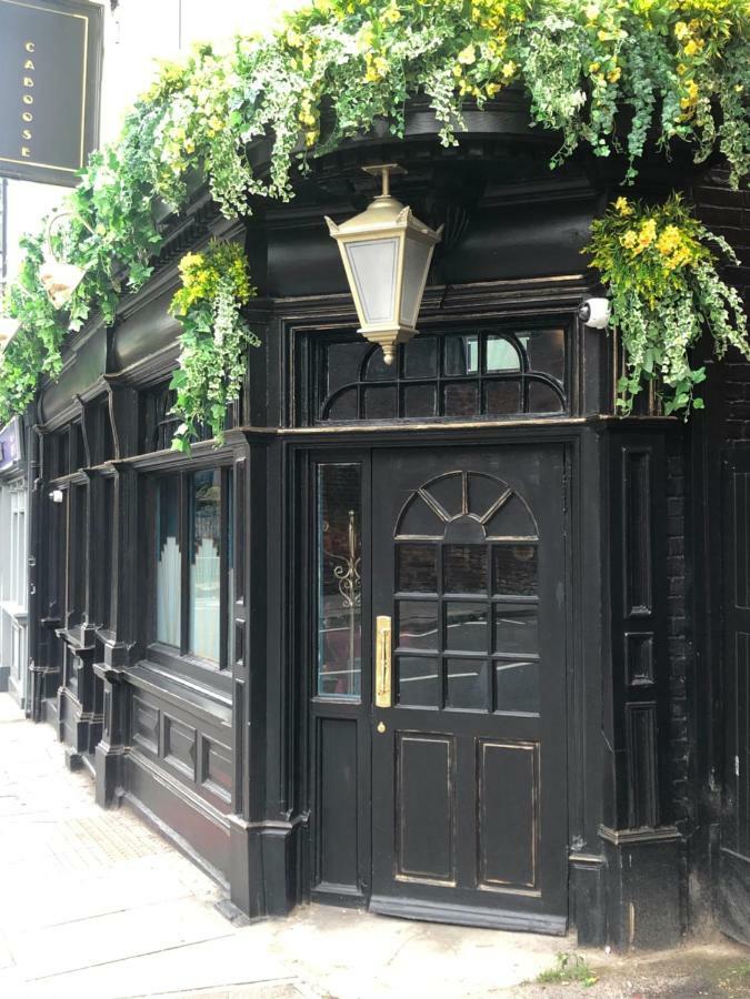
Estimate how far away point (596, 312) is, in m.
4.27
